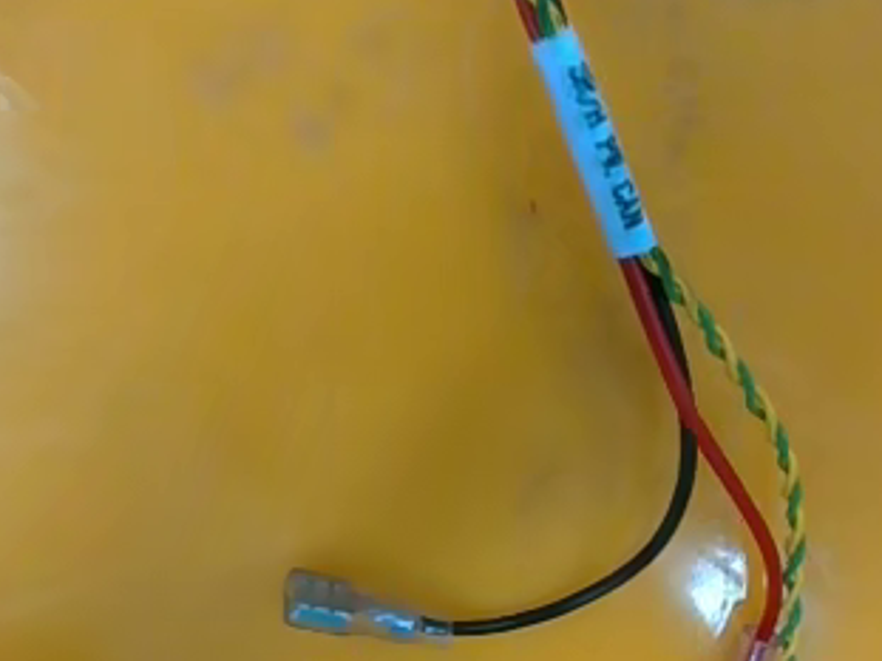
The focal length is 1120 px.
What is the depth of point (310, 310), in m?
0.129
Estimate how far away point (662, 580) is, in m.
0.150
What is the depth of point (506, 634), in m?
0.152
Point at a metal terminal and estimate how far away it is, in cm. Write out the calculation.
Location: (307, 600)
Opposite edges: (285, 595), (450, 637)
Size in the image = √((450 - 285)² + (637 - 595)²) = 170 px
Physical size ≈ 2.3 cm
Distance = focal length · physical size / size in the image = 1120 · 2.3 / 170 = 15.2 cm
